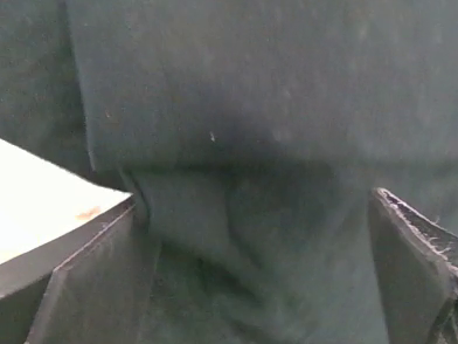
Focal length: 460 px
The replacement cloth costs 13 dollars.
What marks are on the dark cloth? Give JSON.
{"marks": "small pale specks"}
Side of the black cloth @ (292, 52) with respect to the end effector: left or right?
right
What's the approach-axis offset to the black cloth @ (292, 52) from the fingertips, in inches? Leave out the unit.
1.6
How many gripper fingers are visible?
Two gripper fingers
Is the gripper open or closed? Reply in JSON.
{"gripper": "open"}
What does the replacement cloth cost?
The replacement cloth costs 13 dollars.
